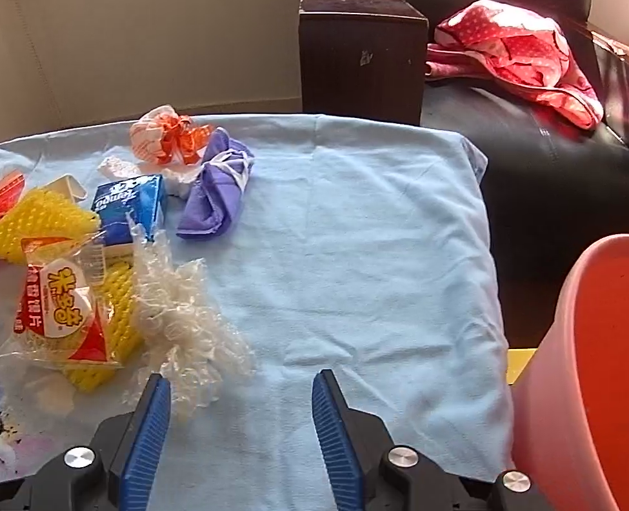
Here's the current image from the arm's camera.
- shallower of the purple cloth seen at (215, 190) and the red dotted cloth seen at (517, 48): purple cloth
- camera range to the blue tissue pack seen at (128, 206) (inches): 9.6
- distance from camera to the black leather sofa seen at (561, 163) (inches): 23.7
- measured distance the black leather sofa seen at (561, 163) to the red dotted cloth seen at (517, 48) (inches): 11.2
